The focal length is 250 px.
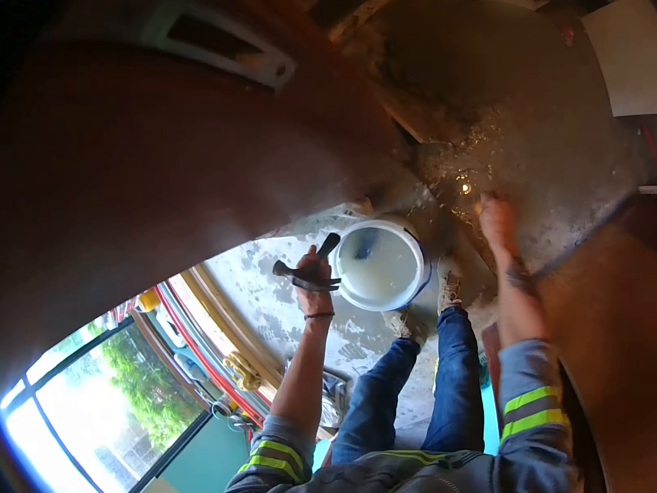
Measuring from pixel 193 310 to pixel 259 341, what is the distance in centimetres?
49.7

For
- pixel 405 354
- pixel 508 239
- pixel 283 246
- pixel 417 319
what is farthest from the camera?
pixel 283 246

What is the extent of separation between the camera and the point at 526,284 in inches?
13.14

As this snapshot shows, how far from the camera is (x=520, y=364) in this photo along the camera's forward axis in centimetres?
23.8

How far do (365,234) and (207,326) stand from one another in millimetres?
1265

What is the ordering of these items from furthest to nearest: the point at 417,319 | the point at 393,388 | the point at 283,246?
the point at 283,246, the point at 417,319, the point at 393,388

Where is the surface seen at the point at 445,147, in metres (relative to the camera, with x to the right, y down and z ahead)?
(0.452, -0.399, 0.867)

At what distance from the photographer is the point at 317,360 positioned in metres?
0.45

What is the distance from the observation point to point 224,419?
1657 mm

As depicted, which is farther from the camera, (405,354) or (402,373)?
(405,354)

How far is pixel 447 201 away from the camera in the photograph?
3.062 ft

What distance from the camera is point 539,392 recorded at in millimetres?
179

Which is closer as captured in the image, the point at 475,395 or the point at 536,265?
the point at 475,395

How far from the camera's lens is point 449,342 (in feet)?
2.10

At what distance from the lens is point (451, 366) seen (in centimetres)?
52.4

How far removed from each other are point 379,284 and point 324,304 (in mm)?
390

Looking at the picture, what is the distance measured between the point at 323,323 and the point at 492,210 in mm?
419

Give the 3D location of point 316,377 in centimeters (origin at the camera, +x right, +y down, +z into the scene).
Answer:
(-2.7, 24.2, 42.4)

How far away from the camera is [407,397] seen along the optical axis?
1180 mm

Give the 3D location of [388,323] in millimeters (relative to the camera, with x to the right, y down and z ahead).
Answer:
(259, 338, 1048)

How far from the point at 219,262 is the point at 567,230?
1.82 m

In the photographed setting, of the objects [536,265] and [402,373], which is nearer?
[402,373]

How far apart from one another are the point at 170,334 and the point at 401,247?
2000 millimetres
